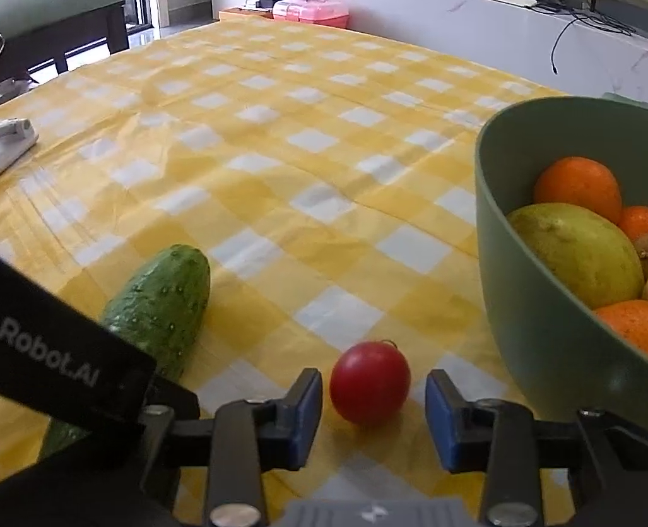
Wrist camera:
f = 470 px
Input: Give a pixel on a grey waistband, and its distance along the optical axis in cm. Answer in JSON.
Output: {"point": null, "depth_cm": null}
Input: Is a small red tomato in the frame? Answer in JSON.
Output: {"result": true}
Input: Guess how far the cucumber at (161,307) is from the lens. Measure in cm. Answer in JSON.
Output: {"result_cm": 17.1}
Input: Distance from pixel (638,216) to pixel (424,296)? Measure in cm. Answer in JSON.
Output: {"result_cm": 11.3}
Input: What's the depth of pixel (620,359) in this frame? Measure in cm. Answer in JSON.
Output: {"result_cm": 9.1}
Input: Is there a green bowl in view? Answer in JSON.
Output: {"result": true}
